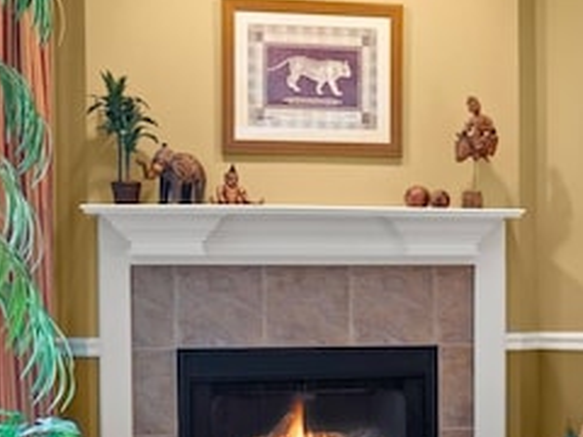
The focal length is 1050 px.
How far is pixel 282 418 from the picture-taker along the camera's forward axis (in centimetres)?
403

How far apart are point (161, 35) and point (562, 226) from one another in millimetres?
1669

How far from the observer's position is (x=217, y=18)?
13.4 ft

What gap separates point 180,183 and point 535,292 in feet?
4.67

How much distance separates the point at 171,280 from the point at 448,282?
103 centimetres

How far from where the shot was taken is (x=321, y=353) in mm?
3968

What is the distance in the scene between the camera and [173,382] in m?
3.97

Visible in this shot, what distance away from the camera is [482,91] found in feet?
13.2

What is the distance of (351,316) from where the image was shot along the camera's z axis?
13.0 feet

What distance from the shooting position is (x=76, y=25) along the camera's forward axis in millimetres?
4098

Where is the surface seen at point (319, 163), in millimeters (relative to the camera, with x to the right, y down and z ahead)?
(112, -204, 4024)

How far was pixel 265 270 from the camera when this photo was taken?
13.0ft

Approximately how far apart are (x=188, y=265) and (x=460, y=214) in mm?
1018

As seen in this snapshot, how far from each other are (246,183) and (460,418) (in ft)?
3.96

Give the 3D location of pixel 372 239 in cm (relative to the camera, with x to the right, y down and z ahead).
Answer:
(30, 8, 386)

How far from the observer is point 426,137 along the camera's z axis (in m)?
4.02

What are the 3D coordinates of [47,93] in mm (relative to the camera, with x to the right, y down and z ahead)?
(-850, -436, 4009)

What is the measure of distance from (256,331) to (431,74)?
118 centimetres
